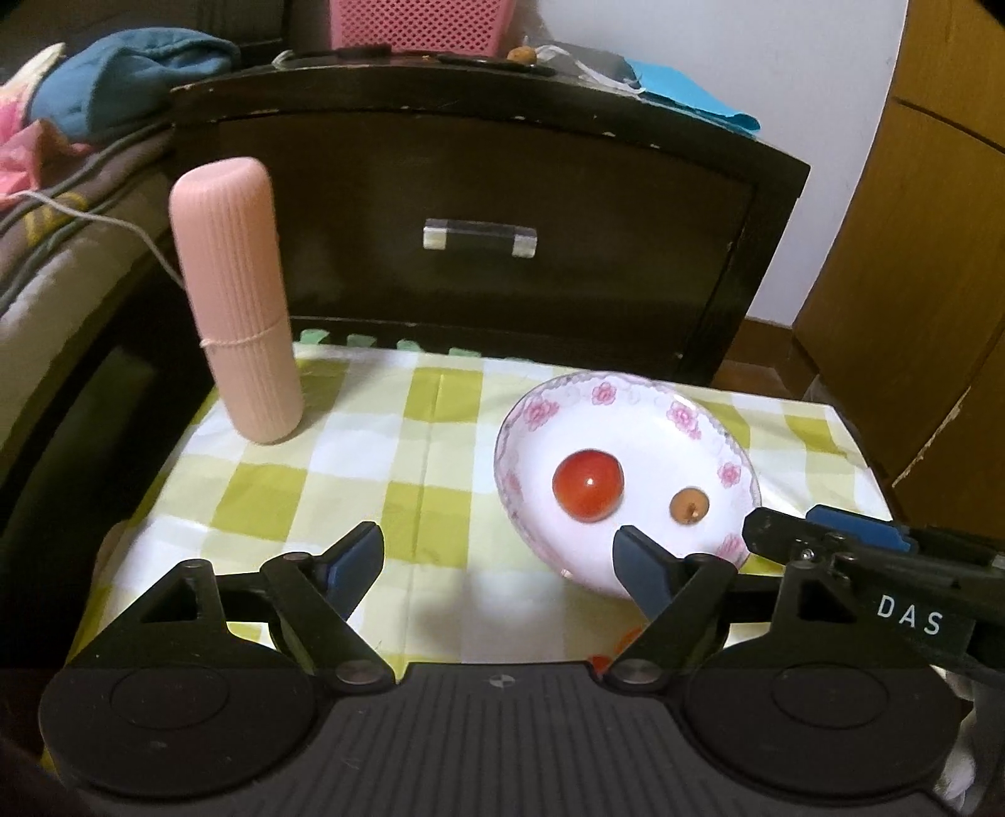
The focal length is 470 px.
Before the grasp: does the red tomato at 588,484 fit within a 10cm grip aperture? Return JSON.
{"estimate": true}
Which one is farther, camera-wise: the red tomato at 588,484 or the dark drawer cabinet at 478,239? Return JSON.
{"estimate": "dark drawer cabinet"}
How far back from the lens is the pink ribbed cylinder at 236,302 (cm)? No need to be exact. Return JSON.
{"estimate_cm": 22}
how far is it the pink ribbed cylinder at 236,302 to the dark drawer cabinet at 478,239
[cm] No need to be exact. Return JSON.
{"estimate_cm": 20}
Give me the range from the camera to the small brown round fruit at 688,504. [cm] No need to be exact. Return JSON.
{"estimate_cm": 29}
